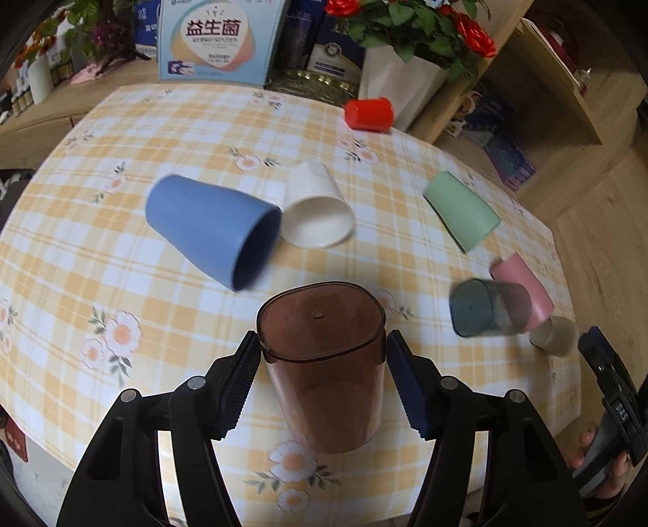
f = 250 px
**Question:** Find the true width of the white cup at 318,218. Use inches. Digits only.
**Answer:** 2.2

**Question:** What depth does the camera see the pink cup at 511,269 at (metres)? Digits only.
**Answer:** 0.266

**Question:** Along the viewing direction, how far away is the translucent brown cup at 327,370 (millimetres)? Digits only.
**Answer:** 94

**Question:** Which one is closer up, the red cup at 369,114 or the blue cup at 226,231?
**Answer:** blue cup

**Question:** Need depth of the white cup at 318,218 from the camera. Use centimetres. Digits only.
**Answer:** 21.4

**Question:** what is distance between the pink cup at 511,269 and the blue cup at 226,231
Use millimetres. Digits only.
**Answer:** 338

